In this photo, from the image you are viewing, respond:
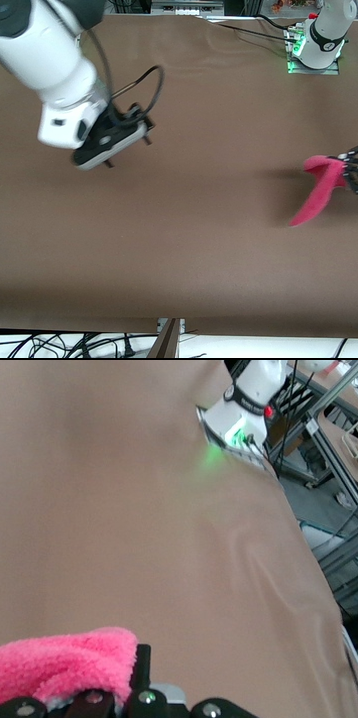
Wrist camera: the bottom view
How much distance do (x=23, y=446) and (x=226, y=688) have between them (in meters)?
0.534

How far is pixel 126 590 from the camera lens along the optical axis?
24.37 inches

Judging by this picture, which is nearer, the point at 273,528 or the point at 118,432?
the point at 118,432

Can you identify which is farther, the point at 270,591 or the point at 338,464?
the point at 338,464

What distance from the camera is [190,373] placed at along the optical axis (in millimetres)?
1406

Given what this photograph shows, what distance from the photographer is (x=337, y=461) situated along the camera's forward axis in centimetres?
189.1

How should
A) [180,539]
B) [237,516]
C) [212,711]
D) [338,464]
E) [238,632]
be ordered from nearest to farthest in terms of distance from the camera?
[212,711] → [238,632] → [180,539] → [237,516] → [338,464]

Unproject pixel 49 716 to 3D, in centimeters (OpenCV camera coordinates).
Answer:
(-3.8, 5.3, 11.6)

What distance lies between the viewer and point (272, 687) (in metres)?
0.677

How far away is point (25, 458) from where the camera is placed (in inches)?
26.11

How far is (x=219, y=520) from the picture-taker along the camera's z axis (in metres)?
0.901

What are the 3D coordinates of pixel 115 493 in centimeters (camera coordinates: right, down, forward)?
(-12.3, -8.8, 74.7)

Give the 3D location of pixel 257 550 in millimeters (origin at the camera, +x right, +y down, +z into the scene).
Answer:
(179, 27, 915)

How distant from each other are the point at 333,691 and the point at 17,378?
0.889m

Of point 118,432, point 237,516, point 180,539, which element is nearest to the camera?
point 180,539

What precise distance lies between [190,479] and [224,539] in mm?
180

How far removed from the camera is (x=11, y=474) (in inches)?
24.50

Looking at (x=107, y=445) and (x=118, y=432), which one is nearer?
(x=107, y=445)

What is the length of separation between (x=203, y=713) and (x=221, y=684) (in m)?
0.539

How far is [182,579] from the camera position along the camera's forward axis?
71.1 cm

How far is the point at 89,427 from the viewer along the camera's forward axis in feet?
2.727

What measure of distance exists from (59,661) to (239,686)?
54.9 cm

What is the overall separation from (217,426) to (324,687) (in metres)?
0.745
